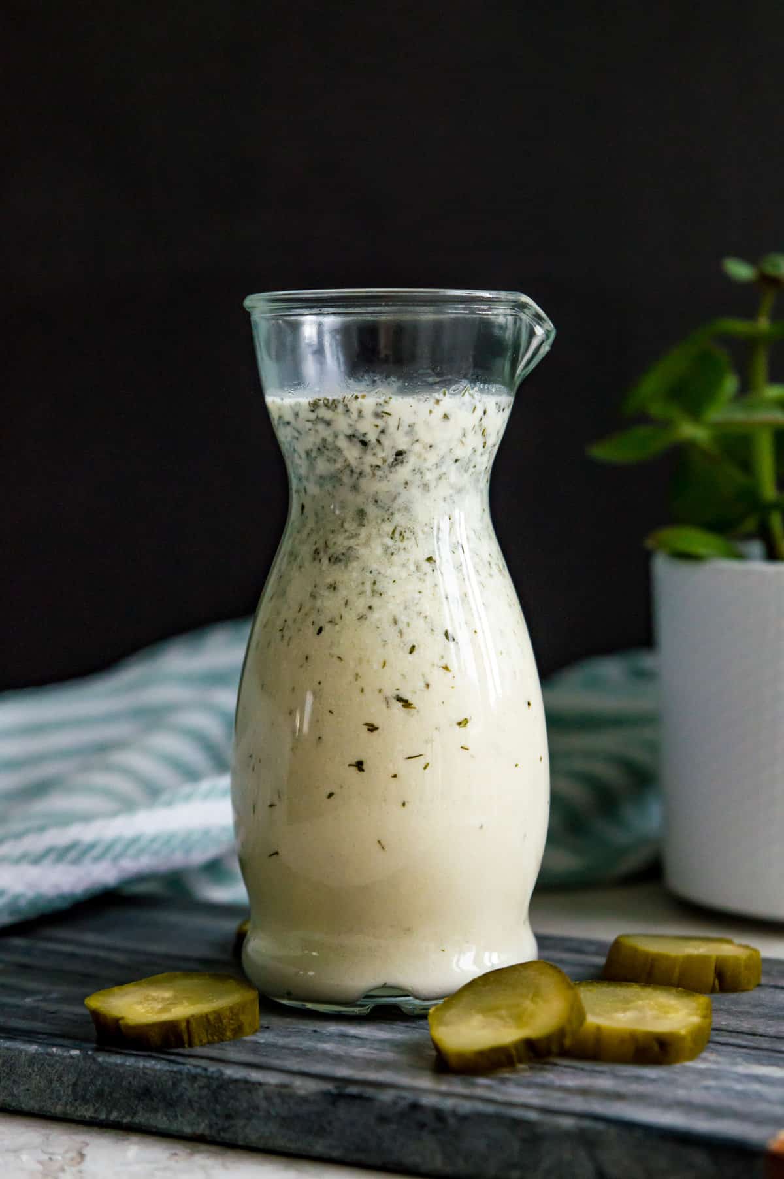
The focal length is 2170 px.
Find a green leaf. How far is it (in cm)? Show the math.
Position in the image: (692, 542)
Endpoints: (647, 536), (741, 553)
Size in pixels = sqrt((741 - 647)^2 + (553 - 536)^2) = 96 px
Physical size: about 2.5 cm
Distance = focal length * physical size / size in pixels = 2170 * 2.5 / 96 = 56.5 cm
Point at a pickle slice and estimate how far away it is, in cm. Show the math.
Position in the image: (174, 1010)
Endpoints: (92, 1015), (257, 1006)
Size in pixels = sqrt((257 - 92)^2 + (1015 - 1006)^2) = 165 px
Physical size: about 3.5 cm
Distance = focal length * physical size / size in pixels = 2170 * 3.5 / 165 = 46.0 cm
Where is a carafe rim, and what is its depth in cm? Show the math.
Position in the image: (396, 303)
Endpoints: (245, 298), (540, 308)
Size in pixels = sqrt((540 - 245)^2 + (308 - 298)^2) = 295 px
Physical size: about 6.4 cm
Distance = focal length * physical size / size in pixels = 2170 * 6.4 / 295 = 47.1 cm
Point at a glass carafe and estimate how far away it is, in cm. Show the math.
Position in the image: (392, 661)
Endpoints: (379, 1002), (398, 295)
Size in pixels = sqrt((398 - 379)^2 + (1002 - 295)^2) = 707 px
Physical size: about 15.5 cm
Distance = focal length * physical size / size in pixels = 2170 * 15.5 / 707 = 47.6 cm
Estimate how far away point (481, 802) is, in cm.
47.6
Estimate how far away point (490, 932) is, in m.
0.487
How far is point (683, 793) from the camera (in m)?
0.587
